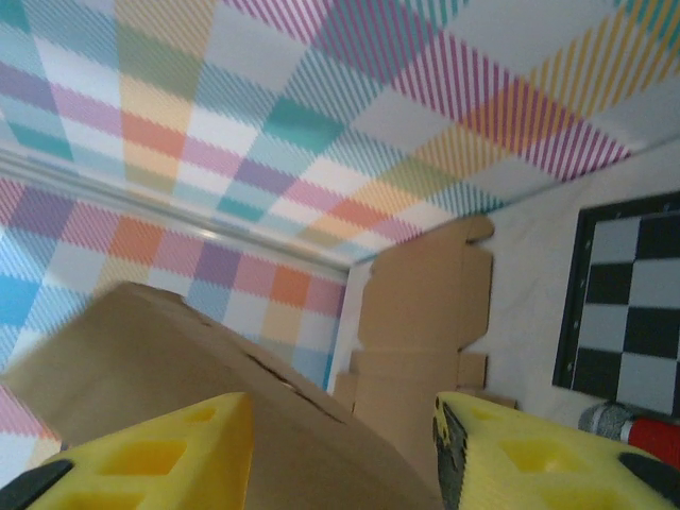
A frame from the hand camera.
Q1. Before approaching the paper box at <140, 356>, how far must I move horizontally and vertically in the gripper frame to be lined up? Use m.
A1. The in-plane displacement from the gripper axis to the paper box at <140, 356> amounts to 0.072 metres to the left and 0.027 metres down.

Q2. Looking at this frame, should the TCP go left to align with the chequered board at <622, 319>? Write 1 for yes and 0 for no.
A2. 0

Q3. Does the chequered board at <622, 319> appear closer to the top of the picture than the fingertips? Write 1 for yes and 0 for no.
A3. 1.

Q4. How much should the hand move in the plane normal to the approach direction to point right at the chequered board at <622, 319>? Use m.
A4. Shift 0.242 metres to the right and 0.131 metres down.

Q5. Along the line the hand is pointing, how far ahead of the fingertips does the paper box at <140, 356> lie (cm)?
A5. About 5.1 centimetres along the axis.

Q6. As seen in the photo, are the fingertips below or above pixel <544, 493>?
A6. In the photo, the fingertips are above pixel <544, 493>.

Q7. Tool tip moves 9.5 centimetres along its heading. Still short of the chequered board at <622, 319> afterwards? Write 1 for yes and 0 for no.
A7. 1

